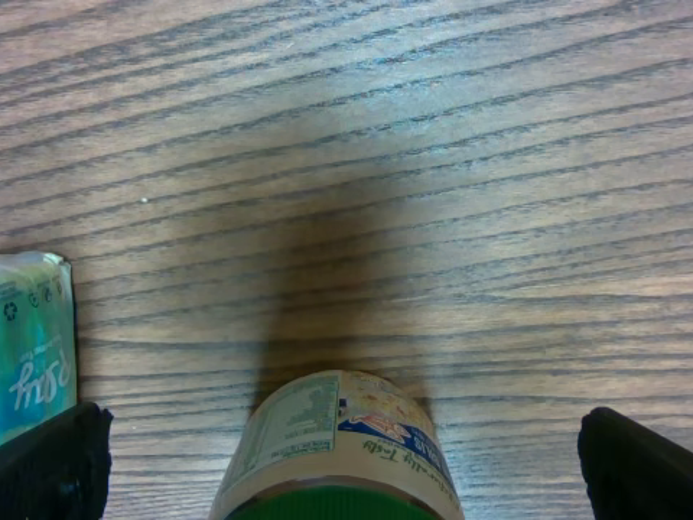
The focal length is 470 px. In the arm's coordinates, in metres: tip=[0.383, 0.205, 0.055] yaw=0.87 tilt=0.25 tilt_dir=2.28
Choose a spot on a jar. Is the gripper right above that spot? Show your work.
Jar: at (340, 457)
Spot straight below the gripper: (350, 332)
Gap right in the picture: about -0.003 m
Gap up in the picture: about -0.016 m
Picture right, in the arm's axes = (cos(yaw), sin(yaw)) = (cos(0.87), sin(0.87)) = (0.645, 0.764)
Picture up, in the arm's axes = (-sin(yaw), cos(yaw)) = (-0.764, 0.645)
Move = gap right * picture right + gap up * picture up = -0.003 * (0.645, 0.764) + (-0.016) * (-0.764, 0.645) = (0.010, -0.013) m
Goal = tip + move = (0.383, 0.205) + (0.010, -0.013) = (0.393, 0.192) m
Length of the move = sqrt(0.010^2 + (-0.013)^2) = 0.016 m
Lined up (within 0.02 m)? 0.016 < 0.02, so yes
